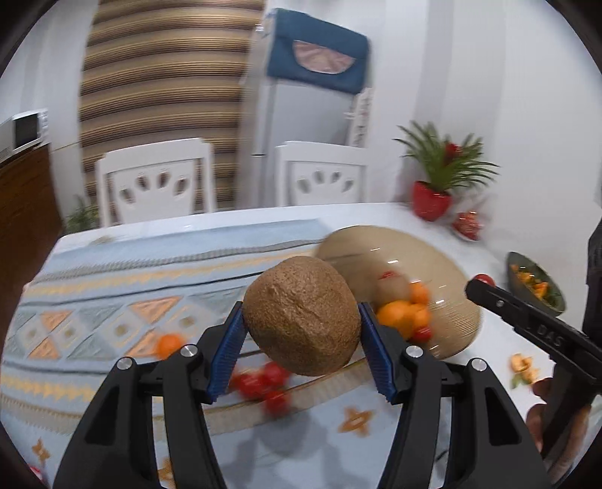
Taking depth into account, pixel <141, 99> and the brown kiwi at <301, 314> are 182.2 cm apart.
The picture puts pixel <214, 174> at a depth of 165.1 cm.
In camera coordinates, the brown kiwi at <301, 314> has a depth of 9.0 cm.
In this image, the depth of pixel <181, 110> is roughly 127.0 cm.
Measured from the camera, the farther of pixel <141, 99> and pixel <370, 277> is pixel <141, 99>.
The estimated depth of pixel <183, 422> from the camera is 4.0 cm.
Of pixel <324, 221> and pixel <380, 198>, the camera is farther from pixel <380, 198>.
